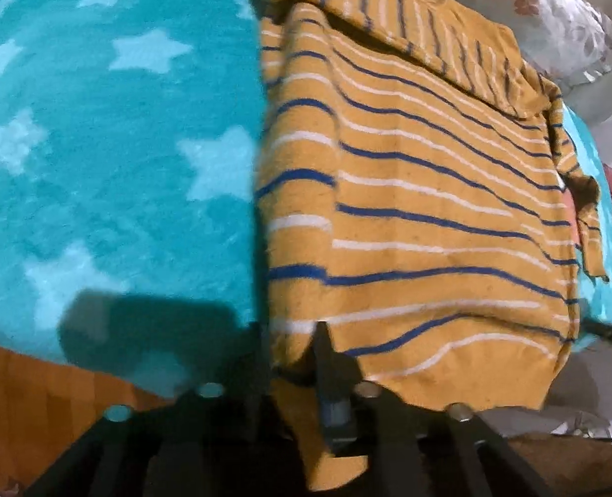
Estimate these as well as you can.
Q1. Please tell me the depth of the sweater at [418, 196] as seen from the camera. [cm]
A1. Around 18.7 centimeters.

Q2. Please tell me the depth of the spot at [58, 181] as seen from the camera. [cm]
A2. I'd say 13.6 centimeters.

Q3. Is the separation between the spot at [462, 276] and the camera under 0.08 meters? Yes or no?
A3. no

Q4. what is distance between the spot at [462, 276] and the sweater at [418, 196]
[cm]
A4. Best guess: 5.8 centimeters.

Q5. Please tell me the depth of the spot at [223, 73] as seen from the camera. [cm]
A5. 18.6 centimeters, roughly.

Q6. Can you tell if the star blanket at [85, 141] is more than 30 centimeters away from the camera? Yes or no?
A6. no

